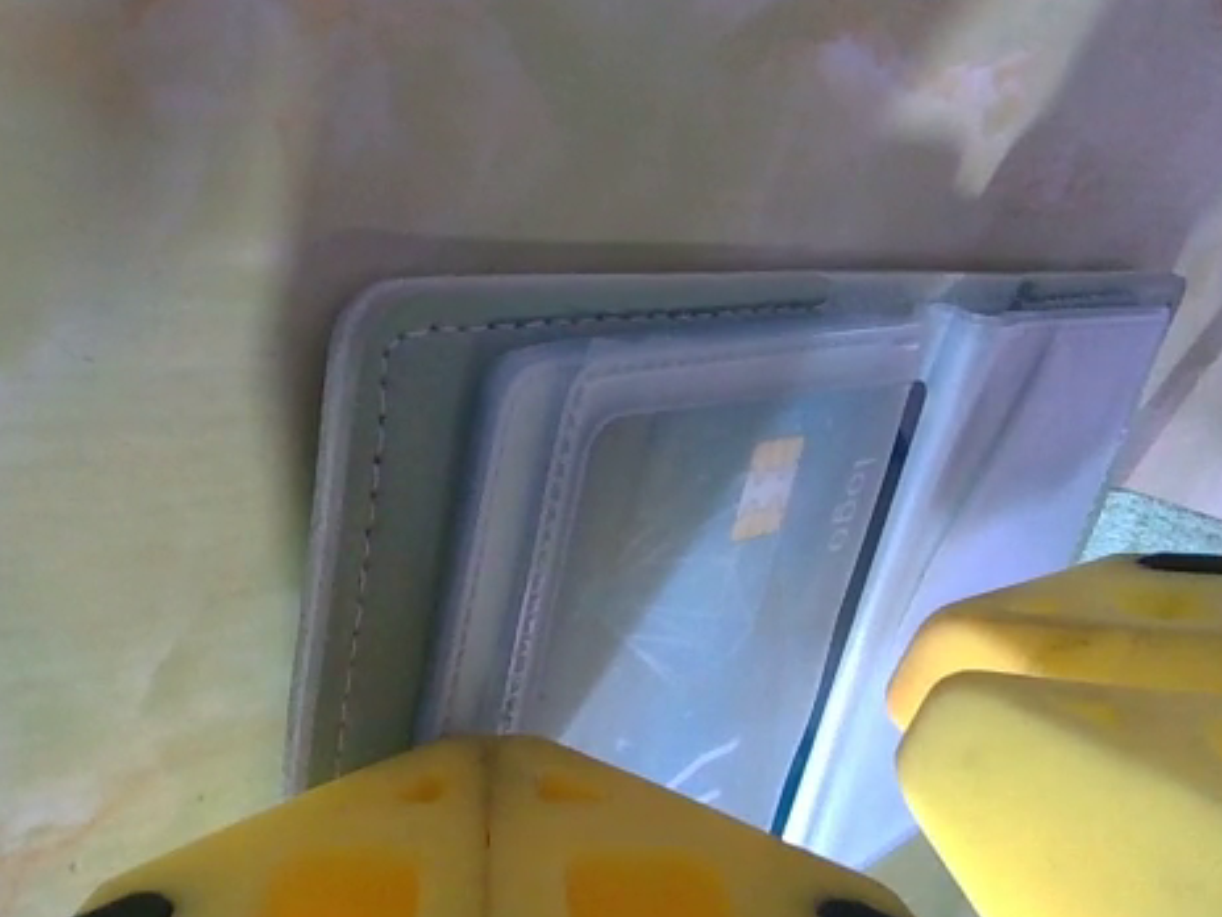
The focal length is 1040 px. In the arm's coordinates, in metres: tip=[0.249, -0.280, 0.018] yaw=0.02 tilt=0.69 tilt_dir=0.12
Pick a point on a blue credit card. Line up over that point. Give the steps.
Blue credit card: at (709, 586)
Going straight down, the gripper lands at: (488, 726)
Gap right in the picture ≈ 0.026 m
Gap up in the picture ≈ 0.005 m
Picture right, in the arm's axes = (cos(yaw), sin(yaw)) = (cos(0.02), sin(0.02)) = (1.000, 0.020)
Picture up, in the arm's axes = (-sin(yaw), cos(yaw)) = (-0.020, 1.000)
Move = gap right × picture right + gap up × picture up = 0.026 × (1.000, 0.020) + 0.005 × (-0.020, 1.000) = (0.026, 0.006) m
New position = tip + move = (0.249, -0.280) + (0.026, 0.006) = (0.275, -0.274) m
Length of the move = √(0.026² + 0.006²) = 0.027 m
Already lined up (within 0.02 m)? 0.027 ≥ 0.02, so no
